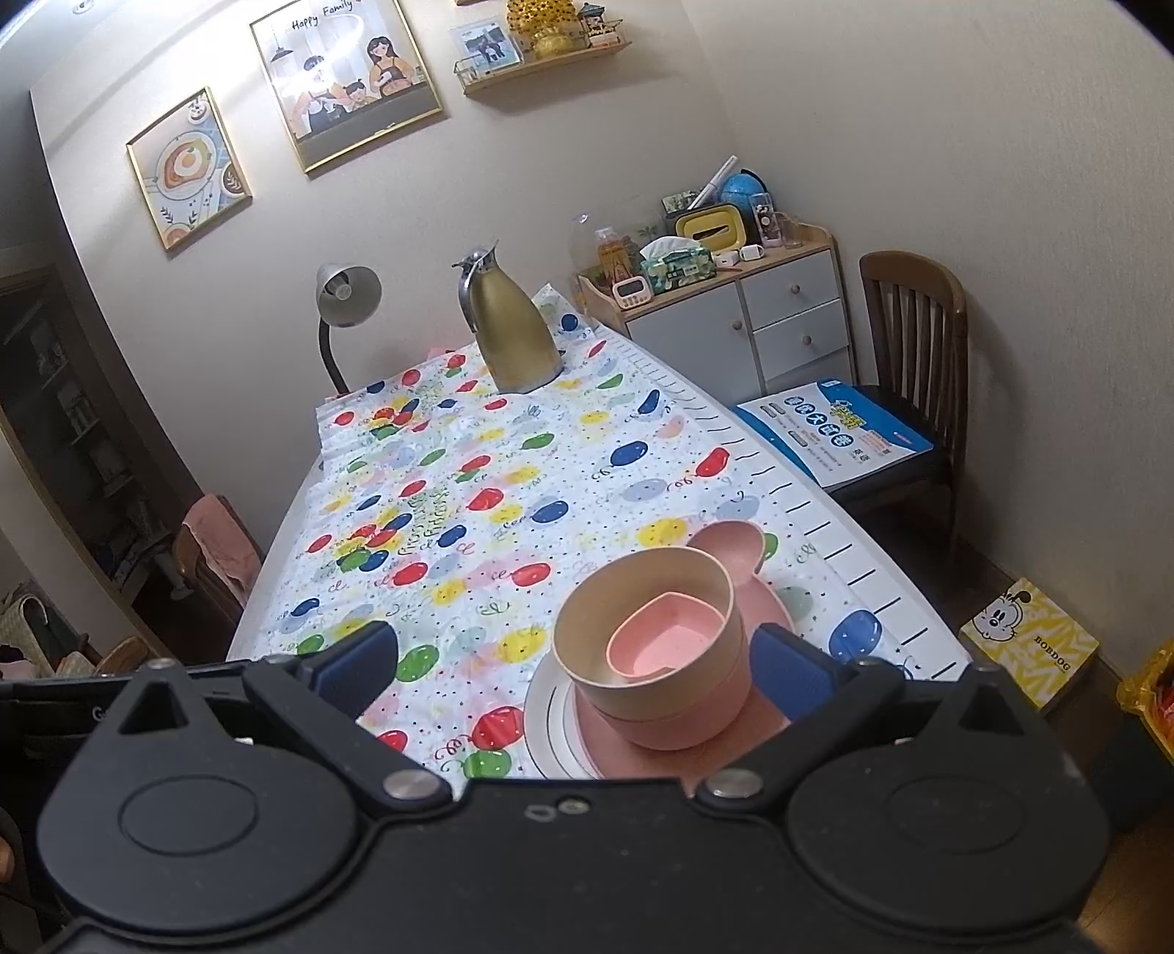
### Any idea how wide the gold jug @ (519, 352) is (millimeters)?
123

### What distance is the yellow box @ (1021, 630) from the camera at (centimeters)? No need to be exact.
82

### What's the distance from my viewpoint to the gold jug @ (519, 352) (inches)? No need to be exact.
38

